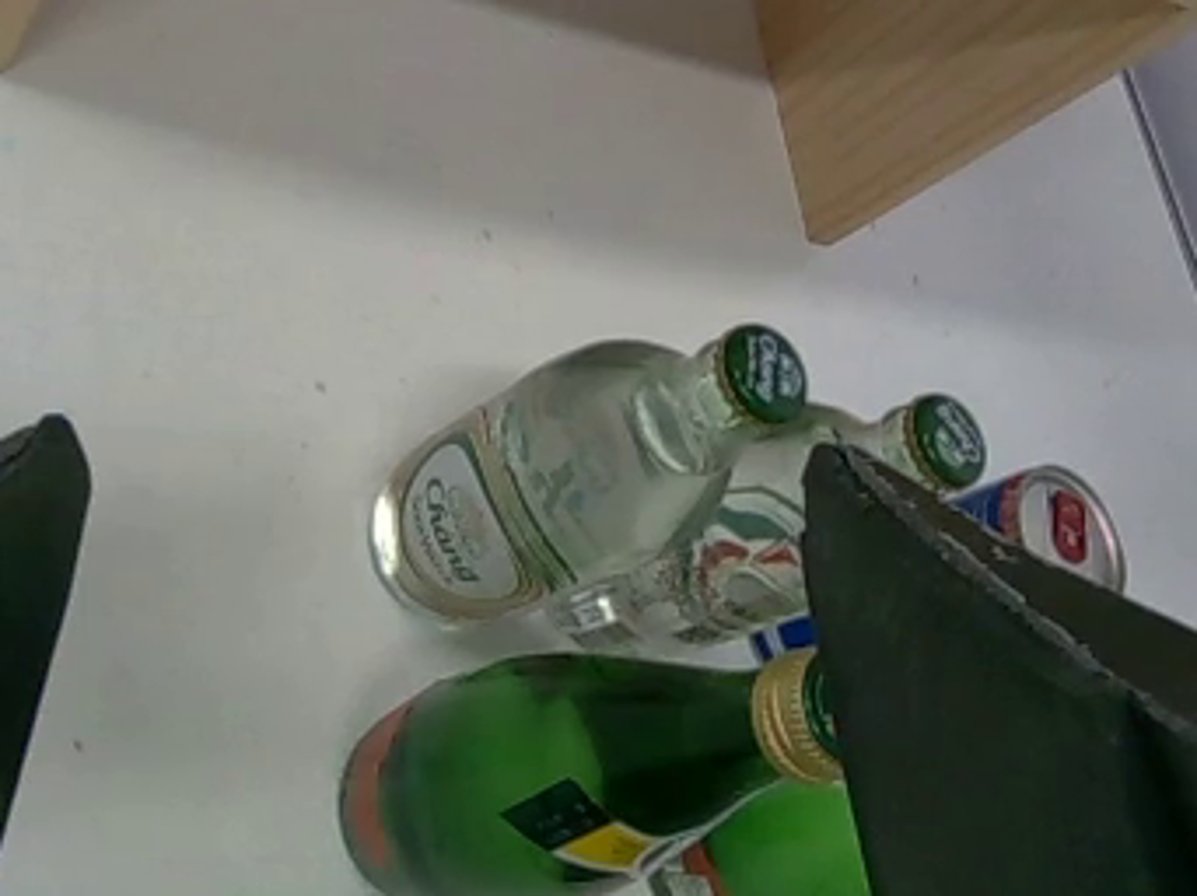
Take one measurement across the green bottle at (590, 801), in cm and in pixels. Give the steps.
True size ~ 5.8 cm
Edges: (563, 657), (608, 890)
Size in the image = sqrt((608 - 563)**2 + (890 - 657)**2) = 237 px
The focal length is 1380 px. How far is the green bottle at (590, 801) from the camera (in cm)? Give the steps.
Distance from the camera = focal length * true size / size in the image = 1380 * 5.8 / 237 = 33.8 cm
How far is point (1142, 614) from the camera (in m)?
0.096
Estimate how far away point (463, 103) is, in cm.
55.9
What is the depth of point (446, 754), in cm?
36.2
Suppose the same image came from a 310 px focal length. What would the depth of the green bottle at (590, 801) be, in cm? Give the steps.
Distance from the camera = focal length * true size / size in the image = 310 * 5.8 / 237 = 7.6 cm
